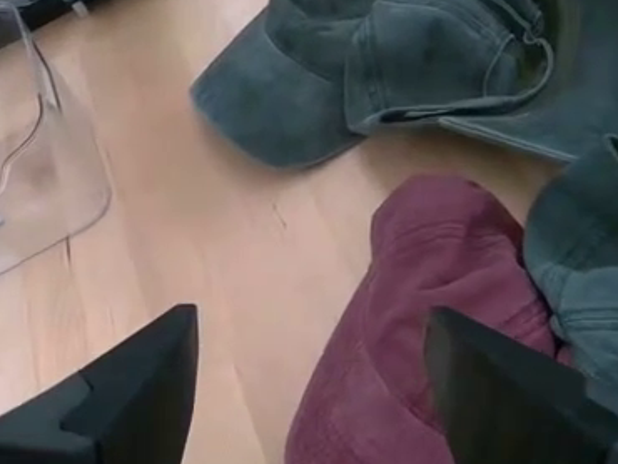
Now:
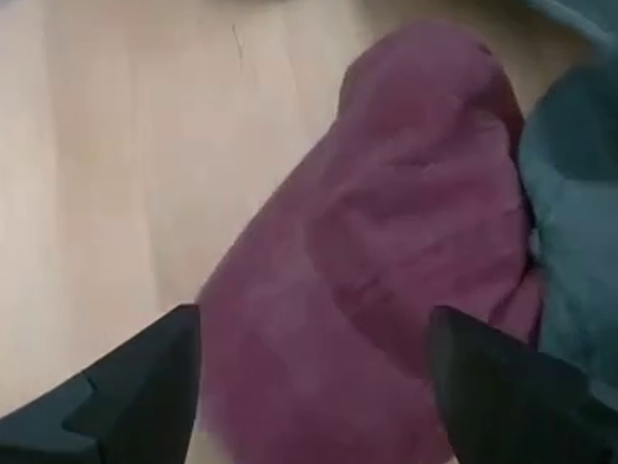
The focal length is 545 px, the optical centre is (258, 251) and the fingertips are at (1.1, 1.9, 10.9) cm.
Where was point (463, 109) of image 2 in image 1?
[468, 232]
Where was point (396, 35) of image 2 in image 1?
[403, 187]
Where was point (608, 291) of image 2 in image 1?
out of view
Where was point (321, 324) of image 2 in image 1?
[401, 432]
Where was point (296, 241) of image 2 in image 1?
[362, 364]
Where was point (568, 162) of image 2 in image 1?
[568, 258]
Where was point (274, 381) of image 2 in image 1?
out of view
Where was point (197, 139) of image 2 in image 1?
[263, 298]
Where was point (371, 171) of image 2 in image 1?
[408, 295]
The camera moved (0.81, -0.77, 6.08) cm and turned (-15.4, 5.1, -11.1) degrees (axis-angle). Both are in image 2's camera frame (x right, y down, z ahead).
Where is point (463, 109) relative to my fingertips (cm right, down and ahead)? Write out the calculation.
Match in image 1: (468, 232)
Lens distortion: small
With the camera's turn undone = (468, 232) rotated by (15.4, -5.1, 11.1) degrees = (434, 122)
Parallax in x = 434 - 463 = -29 px
Pixels from centre = 434 - 258 = 176 px
Depth = (focal length * move right - pixels from centre * move ahead) / parallax = (545 * 0.81 - 176 * 6.08) / (-29) = (441.45 - 1070.08) / (-29) = -628.63 / (-29) = 21.7 cm
Right of the camera = (x - centre x) * depth / focal length = (463 - 258) * 21.7 / 545 = 8.2 cm
Down from the camera = (y - centre y) * depth / focal length = (109 - 251) * 21.7 / 545 = -5.7 cm
From the fingertips = (right, down, depth) - fingertips = (8.2, -5.7, 21.7) - (1.1, 1.9, 10.9) = (7.1, -7.6, 10.8) cm
Is that point where the fingertips would close? no
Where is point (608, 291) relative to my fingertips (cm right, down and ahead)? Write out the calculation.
Match in image 1: out of view, so can't triangulate
Depth by eye: about 18.9 cm
Right of the camera: about 12.3 cm
Down from the camera: about 1.4 cm
From the fingertips = (right, down, depth) - fingertips = (12.3, 1.4, 18.9) - (1.1, 1.9, 10.9) = (11.2, -0.5, 8.0) cm
Is that point where the fingertips would close? no
